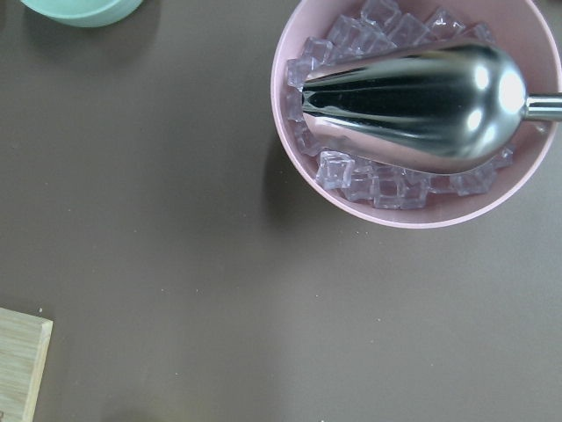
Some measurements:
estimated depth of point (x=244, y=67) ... 388 mm
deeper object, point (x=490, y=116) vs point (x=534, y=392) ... point (x=534, y=392)
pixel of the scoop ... (x=414, y=105)
